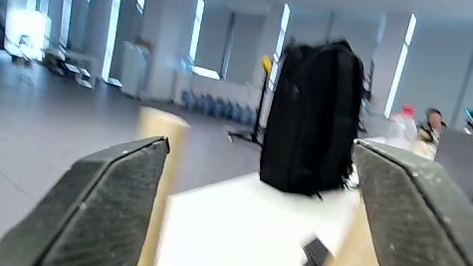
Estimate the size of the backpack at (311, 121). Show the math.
Actual size ~ 40.4 cm
Opposite edges: (301, 192), (324, 45)
Size in the image = sqrt((324 - 301)**2 + (192 - 45)**2) = 149 px
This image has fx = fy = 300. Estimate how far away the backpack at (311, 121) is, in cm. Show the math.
Distance from the camera = focal length * actual size / size in the image = 300 * 40.4 / 149 = 81.3 cm
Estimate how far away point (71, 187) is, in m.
0.06
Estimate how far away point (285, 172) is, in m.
0.82
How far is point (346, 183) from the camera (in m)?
1.00
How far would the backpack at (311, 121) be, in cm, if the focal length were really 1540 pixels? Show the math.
Distance from the camera = focal length * actual size / size in the image = 1540 * 40.4 / 149 = 417.6 cm
